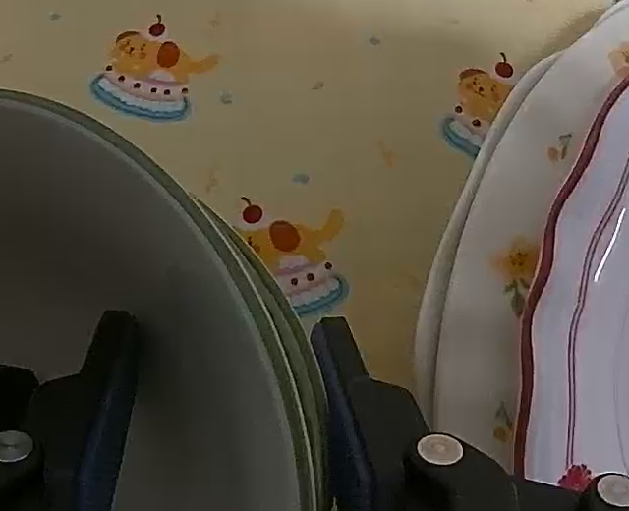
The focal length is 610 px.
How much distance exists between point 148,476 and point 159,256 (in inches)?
1.98

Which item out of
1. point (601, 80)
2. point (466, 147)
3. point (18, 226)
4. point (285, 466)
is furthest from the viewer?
point (466, 147)

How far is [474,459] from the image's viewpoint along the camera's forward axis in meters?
0.080

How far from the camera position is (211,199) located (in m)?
0.179

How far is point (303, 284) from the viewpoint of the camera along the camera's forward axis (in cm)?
17.3

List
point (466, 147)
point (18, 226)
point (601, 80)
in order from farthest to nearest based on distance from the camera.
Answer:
point (466, 147) → point (601, 80) → point (18, 226)

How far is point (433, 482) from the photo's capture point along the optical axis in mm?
76

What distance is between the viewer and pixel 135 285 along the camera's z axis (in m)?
0.105

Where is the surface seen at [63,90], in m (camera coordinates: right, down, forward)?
(-0.086, -0.056, 0.189)

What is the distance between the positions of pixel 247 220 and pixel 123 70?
6.8 cm

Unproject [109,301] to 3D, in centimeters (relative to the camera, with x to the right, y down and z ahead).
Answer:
(-3.9, 0.9, 11.2)

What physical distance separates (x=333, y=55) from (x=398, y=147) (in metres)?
0.036

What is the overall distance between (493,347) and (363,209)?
6.5 cm

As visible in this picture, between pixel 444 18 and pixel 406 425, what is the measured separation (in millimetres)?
140

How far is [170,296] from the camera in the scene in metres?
0.097

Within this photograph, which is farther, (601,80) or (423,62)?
(423,62)

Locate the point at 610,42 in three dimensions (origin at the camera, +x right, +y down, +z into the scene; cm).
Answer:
(7.8, -5.1, 13.5)

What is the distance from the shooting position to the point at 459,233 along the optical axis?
0.134m

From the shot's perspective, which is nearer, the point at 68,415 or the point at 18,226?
the point at 68,415

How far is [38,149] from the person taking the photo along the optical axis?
9.2 cm

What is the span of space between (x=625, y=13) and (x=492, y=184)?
64 millimetres

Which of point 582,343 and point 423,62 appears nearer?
point 582,343

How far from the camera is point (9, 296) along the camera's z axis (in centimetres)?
11.7
